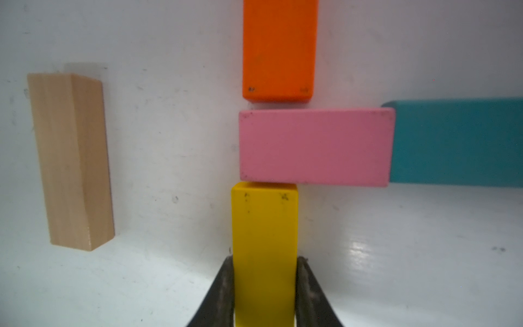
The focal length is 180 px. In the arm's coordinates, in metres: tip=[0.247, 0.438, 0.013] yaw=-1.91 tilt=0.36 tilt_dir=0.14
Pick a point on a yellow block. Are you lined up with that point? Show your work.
Yellow block: pixel (264, 224)
Spot straight below the gripper: (270, 268)
Gap right in the image ≈ -0.001 m
Gap up in the image ≈ 0.028 m
Image right, in the arm's axes = (cos(yaw), sin(yaw)) = (cos(-1.91), sin(-1.91)) = (-0.333, -0.943)
Image up, in the arm's axes = (-sin(yaw), cos(yaw)) = (0.943, -0.333)
Move = gap right × image right + gap up × image up = -0.001 × (-0.333, -0.943) + 0.028 × (0.943, -0.333) = (0.027, -0.008) m
New position = tip + move = (0.247, 0.438) + (0.027, -0.008) = (0.274, 0.430) m
Distance to move = √(0.027² + (-0.008)²) = 0.028 m
Lined up (within 0.02 m)? 0.028 ≥ 0.02, so no
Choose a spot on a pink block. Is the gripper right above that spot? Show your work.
Pink block: pixel (313, 147)
Spot straight below the gripper: (270, 268)
Gap right in the image ≈ 0.017 m
Gap up in the image ≈ 0.059 m
Image right, in the arm's axes = (cos(yaw), sin(yaw)) = (cos(-1.91), sin(-1.91)) = (-0.333, -0.943)
Image up, in the arm's axes = (-sin(yaw), cos(yaw)) = (0.943, -0.333)
Move = gap right × image right + gap up × image up = 0.017 × (-0.333, -0.943) + 0.059 × (0.943, -0.333) = (0.050, -0.036) m
New position = tip + move = (0.247, 0.438) + (0.050, -0.036) = (0.297, 0.402) m
Distance to move = √(0.050² + (-0.036)²) = 0.062 m
Lined up (within 0.02 m)? 0.062 ≥ 0.02, so no
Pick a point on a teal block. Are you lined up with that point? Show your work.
Teal block: pixel (458, 142)
Spot straight below the gripper: (270, 268)
Gap right in the image ≈ 0.066 m
Gap up in the image ≈ 0.062 m
Image right, in the arm's axes = (cos(yaw), sin(yaw)) = (cos(-1.91), sin(-1.91)) = (-0.333, -0.943)
Image up, in the arm's axes = (-sin(yaw), cos(yaw)) = (0.943, -0.333)
Move = gap right × image right + gap up × image up = 0.066 × (-0.333, -0.943) + 0.062 × (0.943, -0.333) = (0.036, -0.083) m
New position = tip + move = (0.247, 0.438) + (0.036, -0.083) = (0.283, 0.355) m
Distance to move = √(0.036² + (-0.083)²) = 0.090 m
Lined up (within 0.02 m)? 0.090 ≥ 0.02, so no
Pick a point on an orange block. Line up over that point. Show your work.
Orange block: pixel (278, 51)
Spot straight below the gripper: (270, 268)
Gap right in the image ≈ 0.003 m
Gap up in the image ≈ 0.093 m
Image right, in the arm's axes = (cos(yaw), sin(yaw)) = (cos(-1.91), sin(-1.91)) = (-0.333, -0.943)
Image up, in the arm's axes = (-sin(yaw), cos(yaw)) = (0.943, -0.333)
Move = gap right × image right + gap up × image up = 0.003 × (-0.333, -0.943) + 0.093 × (0.943, -0.333) = (0.087, -0.034) m
New position = tip + move = (0.247, 0.438) + (0.087, -0.034) = (0.334, 0.404) m
Distance to move = √(0.087² + (-0.034)²) = 0.093 m
Lined up before the move (within 0.02 m)? 0.093 ≥ 0.02, so no
